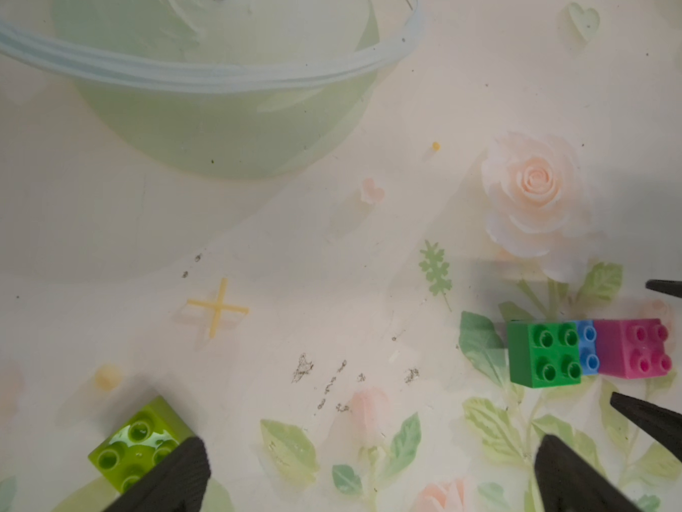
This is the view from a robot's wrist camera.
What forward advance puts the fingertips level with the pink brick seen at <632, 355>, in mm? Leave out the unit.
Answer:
100
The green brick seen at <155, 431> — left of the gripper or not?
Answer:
Yes.
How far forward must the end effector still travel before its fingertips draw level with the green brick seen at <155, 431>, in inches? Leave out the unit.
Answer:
2
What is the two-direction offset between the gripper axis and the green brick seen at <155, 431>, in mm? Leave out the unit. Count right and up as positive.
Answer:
[-108, -56]
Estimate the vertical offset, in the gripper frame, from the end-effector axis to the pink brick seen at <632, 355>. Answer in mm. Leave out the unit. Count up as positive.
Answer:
-53
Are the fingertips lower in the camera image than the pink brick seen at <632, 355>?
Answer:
Yes.
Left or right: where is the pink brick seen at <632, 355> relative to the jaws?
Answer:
right
